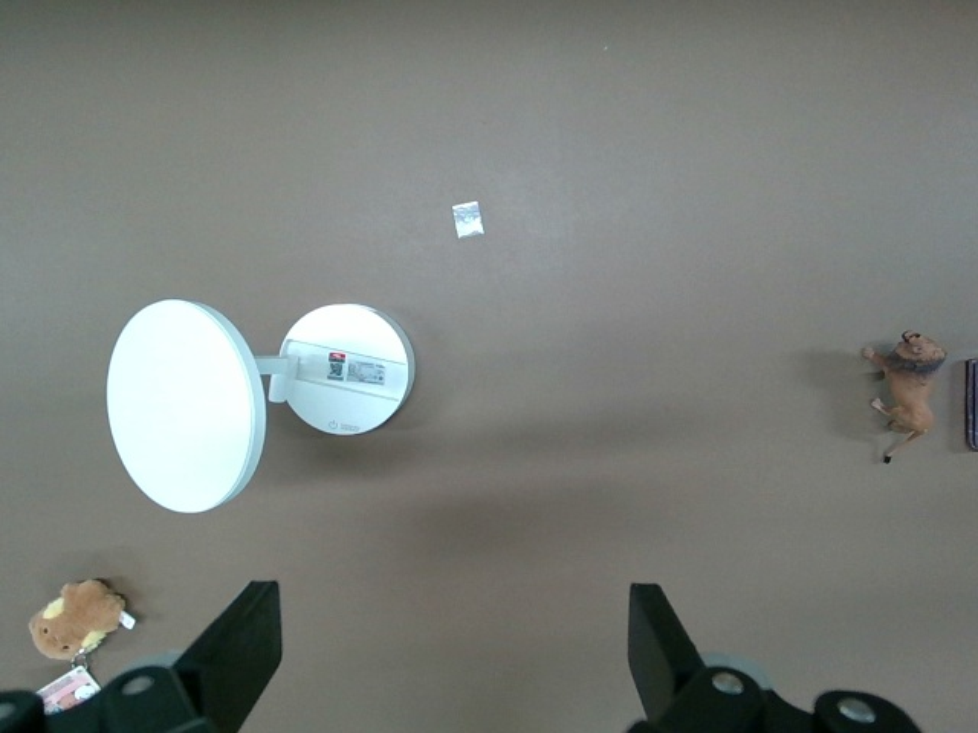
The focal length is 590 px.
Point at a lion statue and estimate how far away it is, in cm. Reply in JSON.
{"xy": [905, 391], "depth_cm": 52.5}
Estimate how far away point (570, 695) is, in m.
0.594
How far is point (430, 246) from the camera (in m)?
0.545
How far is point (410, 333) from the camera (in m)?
0.555
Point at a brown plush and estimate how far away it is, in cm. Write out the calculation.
Location: (77, 619)
Edge pixels: (56, 598), (99, 642)
Apparent size = √((99 - 56)² + (642 - 598)²) = 62 px
Actual size ≈ 5.8 cm
Depth = focal length · actual size / apparent size = 590 · 5.8 / 62 = 55.2 cm
